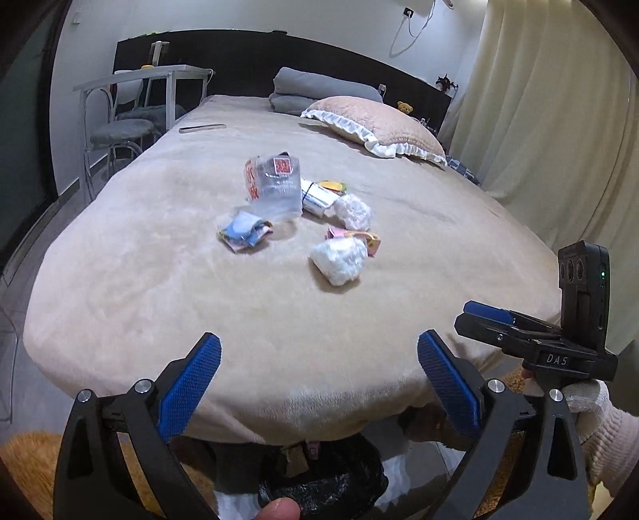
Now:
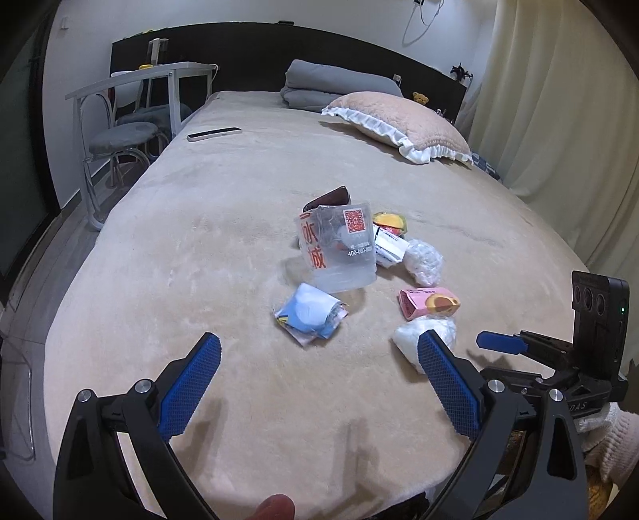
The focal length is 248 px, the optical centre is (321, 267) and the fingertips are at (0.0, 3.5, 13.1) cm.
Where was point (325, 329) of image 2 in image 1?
[251, 237]
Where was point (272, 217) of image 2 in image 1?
[235, 179]
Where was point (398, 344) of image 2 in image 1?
[314, 259]
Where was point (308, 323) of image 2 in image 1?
[239, 231]
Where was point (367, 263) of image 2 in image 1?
[292, 197]
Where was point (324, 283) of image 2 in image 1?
[258, 210]
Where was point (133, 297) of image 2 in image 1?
[121, 221]
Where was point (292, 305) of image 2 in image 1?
[232, 223]
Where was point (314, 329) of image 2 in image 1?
[243, 237]
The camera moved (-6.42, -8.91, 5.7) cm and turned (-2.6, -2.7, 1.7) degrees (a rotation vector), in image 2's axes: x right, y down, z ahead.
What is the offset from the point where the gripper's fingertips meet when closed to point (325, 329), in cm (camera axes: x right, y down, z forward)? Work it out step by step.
Same point in image 1: (251, 237)
Lens distortion: small
Corrected for the turn = (251, 237) rotated by (2.6, 2.7, -1.7) degrees = (262, 228)
Parallax in y = 228 − 329 = -101 px
Pixels from centre = 228 − 267 = -39 px
Depth = (focal length × move down − pixels from centre × move ahead) / parallax = (248 × (-8.91) − (-39) × 5.7) / (-101) = (-2209.68 − (-222.3)) / (-101) = -1987.38 / (-101) = 19.7 cm
Right of the camera = (x − centre x) × depth / focal length = (325 − 321) × 19.7 / 248 = 0.3 cm
Down from the camera = (y − centre y) × depth / focal length = (329 − 267) × 19.7 / 248 = 4.9 cm
Offset = (right, down, depth) − fingertips = (0.3, 4.9, 19.7) − (0.0, 3.5, 13.1) = (0.3, 1.4, 6.6) cm
Between the fingers? no
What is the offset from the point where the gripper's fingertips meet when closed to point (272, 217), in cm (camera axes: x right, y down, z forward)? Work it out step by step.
Same point in image 1: (235, 179)
Lens distortion: too large to triangulate
Estimated depth ≈ 30.6 cm
Right of the camera = (x − centre x) × depth / focal length = (272 − 321) × 30.6 / 248 = -6.0 cm
Down from the camera = (y − centre y) × depth / focal length = (217 − 267) × 30.6 / 248 = -6.2 cm
Offset = (right, down, depth) − fingertips = (-6.0, -6.2, 30.6) − (0.0, 3.5, 13.1) = (-6.0, -9.7, 17.5) cm
Between the fingers? no
